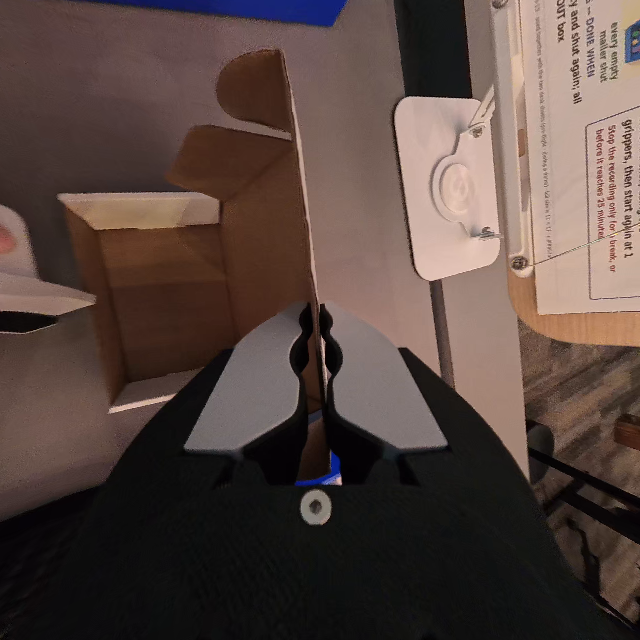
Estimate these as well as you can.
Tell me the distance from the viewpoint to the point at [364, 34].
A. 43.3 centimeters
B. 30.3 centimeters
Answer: B
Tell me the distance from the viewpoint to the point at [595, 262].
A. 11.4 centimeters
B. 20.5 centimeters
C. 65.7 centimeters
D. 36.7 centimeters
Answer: B
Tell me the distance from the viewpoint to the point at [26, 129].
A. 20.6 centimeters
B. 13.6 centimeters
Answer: A
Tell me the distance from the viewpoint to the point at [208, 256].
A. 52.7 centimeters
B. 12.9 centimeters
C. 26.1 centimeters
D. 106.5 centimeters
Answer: C
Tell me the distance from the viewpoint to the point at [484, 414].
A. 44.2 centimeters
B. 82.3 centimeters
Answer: A
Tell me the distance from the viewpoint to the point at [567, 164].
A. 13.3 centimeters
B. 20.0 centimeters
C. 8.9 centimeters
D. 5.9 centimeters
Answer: B
